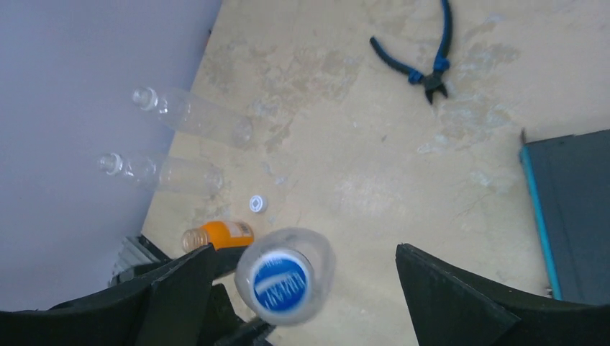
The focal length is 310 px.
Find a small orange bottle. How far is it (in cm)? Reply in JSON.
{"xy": [223, 233], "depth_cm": 49.9}
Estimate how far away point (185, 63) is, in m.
0.706
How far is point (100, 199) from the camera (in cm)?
65.9
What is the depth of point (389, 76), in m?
0.469
